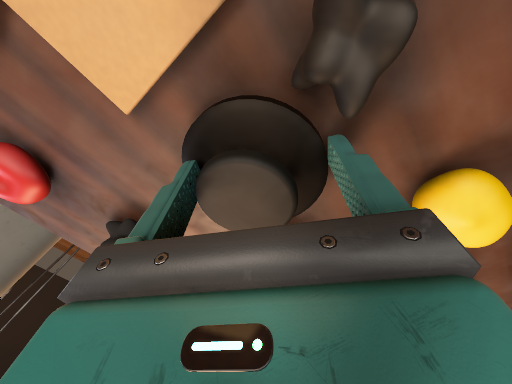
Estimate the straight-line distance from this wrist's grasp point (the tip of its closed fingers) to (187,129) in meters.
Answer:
0.058

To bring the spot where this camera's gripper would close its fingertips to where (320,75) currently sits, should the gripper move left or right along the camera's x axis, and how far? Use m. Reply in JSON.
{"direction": "right", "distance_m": 0.024}

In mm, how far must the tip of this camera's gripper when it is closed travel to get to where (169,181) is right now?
90

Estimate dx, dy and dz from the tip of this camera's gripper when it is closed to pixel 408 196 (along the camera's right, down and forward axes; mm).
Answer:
(113, 25, 13)

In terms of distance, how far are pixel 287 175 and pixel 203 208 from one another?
2.47 inches

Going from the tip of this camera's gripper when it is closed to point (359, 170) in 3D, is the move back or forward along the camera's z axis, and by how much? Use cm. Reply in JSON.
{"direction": "back", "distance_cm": 5.0}

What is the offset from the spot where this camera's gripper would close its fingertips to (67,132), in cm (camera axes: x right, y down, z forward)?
(-15.5, -2.6, 2.0)

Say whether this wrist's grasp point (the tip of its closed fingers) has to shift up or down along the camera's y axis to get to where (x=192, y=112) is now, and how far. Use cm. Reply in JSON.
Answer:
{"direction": "up", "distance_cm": 3.2}

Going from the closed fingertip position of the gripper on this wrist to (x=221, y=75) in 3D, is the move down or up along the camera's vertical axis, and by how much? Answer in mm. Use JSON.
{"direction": "up", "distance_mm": 48}

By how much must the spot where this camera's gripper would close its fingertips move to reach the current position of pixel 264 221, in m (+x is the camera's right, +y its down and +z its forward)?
(0.002, 0.042, -0.005)

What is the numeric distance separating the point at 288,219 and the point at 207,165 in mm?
63

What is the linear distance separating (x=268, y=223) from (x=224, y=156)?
56 millimetres

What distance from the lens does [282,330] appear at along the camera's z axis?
0.142 feet

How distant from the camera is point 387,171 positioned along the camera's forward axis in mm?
152

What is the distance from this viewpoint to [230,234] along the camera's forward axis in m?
0.068

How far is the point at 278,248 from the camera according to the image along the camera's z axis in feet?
0.198

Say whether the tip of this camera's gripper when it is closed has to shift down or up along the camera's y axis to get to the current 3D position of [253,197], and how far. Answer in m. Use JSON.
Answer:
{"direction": "down", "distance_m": 0.025}

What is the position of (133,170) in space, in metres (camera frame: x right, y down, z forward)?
(-0.108, -0.019, 0.187)

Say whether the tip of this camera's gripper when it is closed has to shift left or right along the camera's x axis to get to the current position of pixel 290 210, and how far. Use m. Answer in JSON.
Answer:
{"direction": "right", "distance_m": 0.018}

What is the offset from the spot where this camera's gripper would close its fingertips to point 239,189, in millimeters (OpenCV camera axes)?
(-14, 20, -21)
